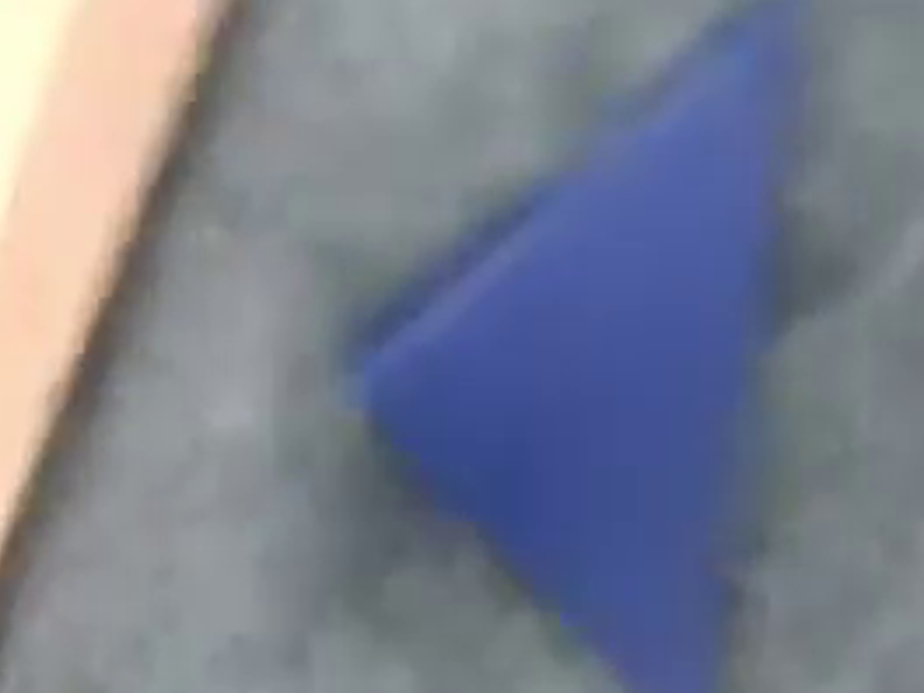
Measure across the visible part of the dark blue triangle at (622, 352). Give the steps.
Real span ~ 3.0 cm
Opposite edges: (400, 319), (753, 372)
Apparent span = sqrt((753 - 400)**2 + (372 - 319)**2) = 357 px
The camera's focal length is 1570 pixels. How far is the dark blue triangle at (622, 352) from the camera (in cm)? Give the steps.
Depth = focal length * real span / apparent span = 1570 * 3.0 / 357 = 13.2 cm
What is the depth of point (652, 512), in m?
0.13
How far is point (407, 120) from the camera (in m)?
0.13
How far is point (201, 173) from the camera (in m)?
0.13
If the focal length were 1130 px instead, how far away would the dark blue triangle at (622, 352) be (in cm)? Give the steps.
Depth = focal length * real span / apparent span = 1130 * 3.0 / 357 = 9.5 cm
